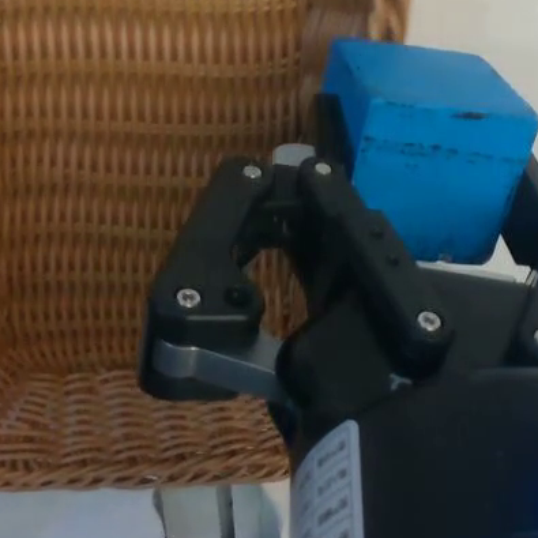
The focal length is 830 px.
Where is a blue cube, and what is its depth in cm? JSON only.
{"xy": [441, 130], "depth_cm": 20.3}
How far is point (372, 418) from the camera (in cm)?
12.0
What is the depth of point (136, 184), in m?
0.354
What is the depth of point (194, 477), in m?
0.381
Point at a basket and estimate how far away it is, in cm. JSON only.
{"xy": [75, 71], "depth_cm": 32.6}
